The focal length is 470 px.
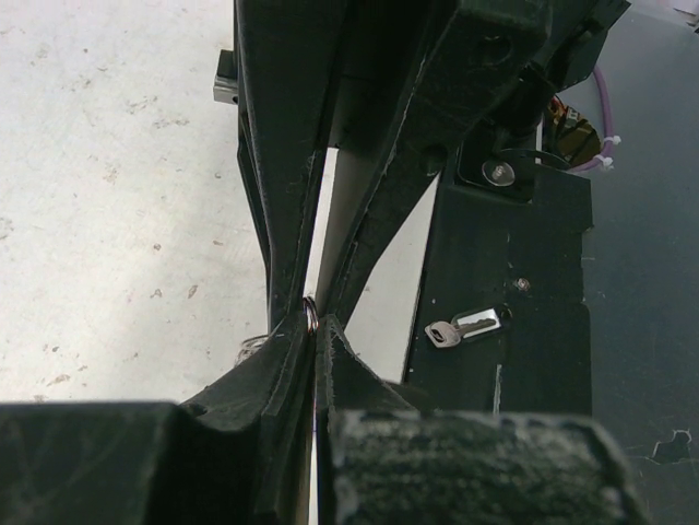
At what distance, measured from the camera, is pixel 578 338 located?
36.5cm

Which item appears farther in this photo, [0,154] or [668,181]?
[668,181]

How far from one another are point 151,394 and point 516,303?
0.270m

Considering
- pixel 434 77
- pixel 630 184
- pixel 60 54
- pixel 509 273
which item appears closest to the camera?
pixel 434 77

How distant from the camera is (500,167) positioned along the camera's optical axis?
0.424m

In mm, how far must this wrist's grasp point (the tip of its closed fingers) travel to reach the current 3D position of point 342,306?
11

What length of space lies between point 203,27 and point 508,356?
0.409 metres

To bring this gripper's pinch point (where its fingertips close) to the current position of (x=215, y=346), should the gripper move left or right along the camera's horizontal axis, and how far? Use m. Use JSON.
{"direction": "left", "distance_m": 0.078}

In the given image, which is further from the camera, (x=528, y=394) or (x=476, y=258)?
(x=476, y=258)

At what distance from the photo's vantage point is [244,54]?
0.104 meters

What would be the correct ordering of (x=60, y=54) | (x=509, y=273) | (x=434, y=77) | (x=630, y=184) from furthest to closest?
(x=630, y=184) > (x=60, y=54) > (x=509, y=273) > (x=434, y=77)

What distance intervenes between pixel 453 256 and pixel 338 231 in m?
0.251

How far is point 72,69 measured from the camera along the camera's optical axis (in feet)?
1.328

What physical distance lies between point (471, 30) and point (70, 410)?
0.326ft

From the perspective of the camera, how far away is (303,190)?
5.12 inches

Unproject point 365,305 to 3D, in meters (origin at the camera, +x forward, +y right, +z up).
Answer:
(0.347, 0.011, -0.032)

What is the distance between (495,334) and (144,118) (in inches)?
13.10

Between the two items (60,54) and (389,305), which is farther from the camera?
(60,54)

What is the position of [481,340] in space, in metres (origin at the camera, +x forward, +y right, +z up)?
(0.349, 0.096, -0.057)

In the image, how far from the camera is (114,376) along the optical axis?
0.291 metres

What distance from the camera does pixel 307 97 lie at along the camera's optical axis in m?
0.111

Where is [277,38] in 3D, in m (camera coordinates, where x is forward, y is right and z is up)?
(0.100, -0.015, 0.047)

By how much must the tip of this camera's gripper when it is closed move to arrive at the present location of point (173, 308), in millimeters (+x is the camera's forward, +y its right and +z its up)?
(170, -110, -13)

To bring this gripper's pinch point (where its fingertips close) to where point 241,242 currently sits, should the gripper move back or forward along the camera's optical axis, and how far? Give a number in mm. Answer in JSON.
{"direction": "forward", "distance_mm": 204}

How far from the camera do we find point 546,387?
13.39 inches

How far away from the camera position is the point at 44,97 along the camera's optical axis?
1.262 feet

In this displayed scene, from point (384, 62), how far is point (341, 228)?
4.8 centimetres
